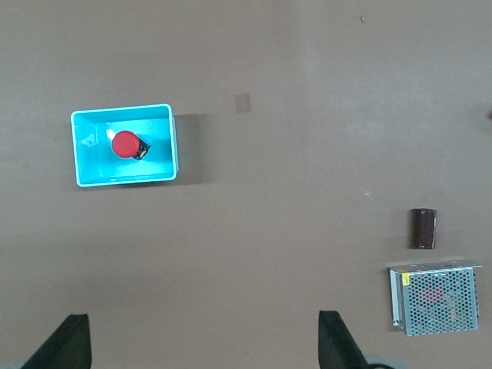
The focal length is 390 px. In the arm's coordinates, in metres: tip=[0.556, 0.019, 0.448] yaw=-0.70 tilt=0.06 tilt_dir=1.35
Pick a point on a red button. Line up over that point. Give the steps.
Red button: at (126, 145)
Where the gripper would land: (232, 202)
Offset right in the image ≈ -0.145 m
Offset up in the image ≈ 0.093 m
Image right, in the arm's axes = (cos(yaw), sin(yaw)) = (cos(-0.70), sin(-0.70)) = (0.765, -0.644)
Image up, in the arm's axes = (-sin(yaw), cos(yaw)) = (0.644, 0.765)
Move = offset right · image right + offset up · image up = -0.145 · (0.765, -0.644) + 0.093 · (0.644, 0.765) = (-0.051, 0.165) m
Goal = tip + move = (0.556, 0.019) + (-0.051, 0.165) = (0.505, 0.184) m
Length of the move = √((-0.051)² + 0.165²) = 0.173 m
Already lined up (within 0.02 m)? 0.173 ≥ 0.02, so no
